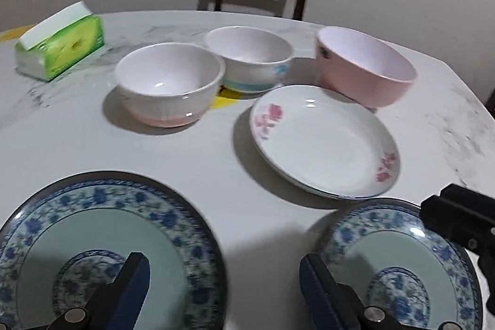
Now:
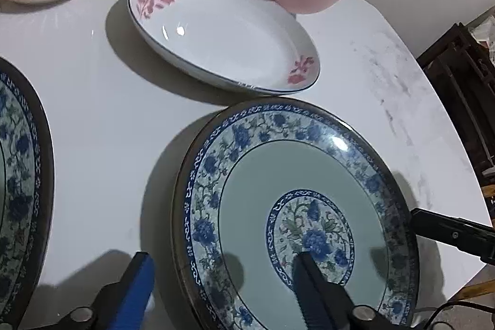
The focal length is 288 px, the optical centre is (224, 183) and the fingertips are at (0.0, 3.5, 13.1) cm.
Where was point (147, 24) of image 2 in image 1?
[265, 145]
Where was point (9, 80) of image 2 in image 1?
[177, 204]
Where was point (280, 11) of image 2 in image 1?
[363, 111]
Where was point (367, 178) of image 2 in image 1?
[441, 249]
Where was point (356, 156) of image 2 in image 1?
[432, 234]
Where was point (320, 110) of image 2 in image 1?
[402, 202]
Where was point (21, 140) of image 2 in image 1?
[196, 249]
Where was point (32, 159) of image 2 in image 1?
[208, 263]
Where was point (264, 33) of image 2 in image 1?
[353, 134]
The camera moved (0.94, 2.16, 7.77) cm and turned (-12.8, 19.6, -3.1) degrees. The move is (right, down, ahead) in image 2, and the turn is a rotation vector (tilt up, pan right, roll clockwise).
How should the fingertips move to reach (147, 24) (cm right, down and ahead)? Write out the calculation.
In image 1: (265, 145)
Lens distortion: too large to triangulate
Estimated depth ≈ 19.3 cm
Right of the camera ≈ -6.0 cm
Down from the camera ≈ -12.3 cm
From the fingertips = (right, down, depth) − fingertips = (-6.0, -12.3, 19.3) − (0.0, 3.5, 13.1) = (-6.0, -15.8, 6.2) cm
Would closing now pinch that exact spot? no
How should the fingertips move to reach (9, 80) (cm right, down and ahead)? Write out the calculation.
In image 1: (177, 204)
Lens distortion: too large to triangulate
Estimated depth ≈ 11.9 cm
Right of the camera ≈ -11.9 cm
Down from the camera ≈ -5.7 cm
From the fingertips = (right, down, depth) − fingertips = (-11.9, -5.7, 11.9) − (0.0, 3.5, 13.1) = (-11.9, -9.2, -1.2) cm
Would closing now pinch that exact spot? no
